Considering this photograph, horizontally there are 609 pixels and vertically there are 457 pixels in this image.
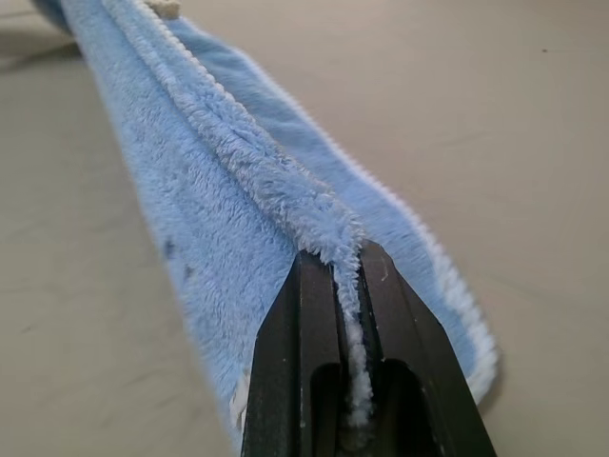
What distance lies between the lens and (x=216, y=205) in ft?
0.41

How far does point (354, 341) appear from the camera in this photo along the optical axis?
0.07 metres

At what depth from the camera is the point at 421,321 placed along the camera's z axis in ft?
0.22

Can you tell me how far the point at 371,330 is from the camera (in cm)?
6.5

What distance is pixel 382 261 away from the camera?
0.252ft

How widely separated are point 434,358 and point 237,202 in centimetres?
7.4

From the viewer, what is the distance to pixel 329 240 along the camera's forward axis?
8.1 cm

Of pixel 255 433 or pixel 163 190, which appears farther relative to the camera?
pixel 163 190

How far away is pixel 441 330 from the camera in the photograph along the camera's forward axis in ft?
0.21

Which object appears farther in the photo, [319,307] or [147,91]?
[147,91]

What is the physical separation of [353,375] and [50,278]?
0.578 ft

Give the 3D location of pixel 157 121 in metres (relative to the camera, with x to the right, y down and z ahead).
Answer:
(-0.058, -0.044, 0.153)

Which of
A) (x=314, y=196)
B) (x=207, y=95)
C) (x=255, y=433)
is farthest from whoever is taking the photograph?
(x=207, y=95)

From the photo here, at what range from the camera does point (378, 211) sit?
15.5 centimetres

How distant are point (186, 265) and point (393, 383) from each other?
9.1 centimetres

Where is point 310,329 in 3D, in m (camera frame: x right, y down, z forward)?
(0.002, 0.017, 0.063)

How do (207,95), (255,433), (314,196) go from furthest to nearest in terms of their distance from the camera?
(207,95) > (314,196) > (255,433)

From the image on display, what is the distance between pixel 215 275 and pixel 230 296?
0.01m

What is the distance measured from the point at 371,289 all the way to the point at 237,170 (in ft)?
0.18

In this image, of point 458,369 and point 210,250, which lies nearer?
point 458,369

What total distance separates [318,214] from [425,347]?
0.123 feet

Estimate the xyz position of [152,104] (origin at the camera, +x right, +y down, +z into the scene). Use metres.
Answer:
(-0.062, -0.052, 0.158)

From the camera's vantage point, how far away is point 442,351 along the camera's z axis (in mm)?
62
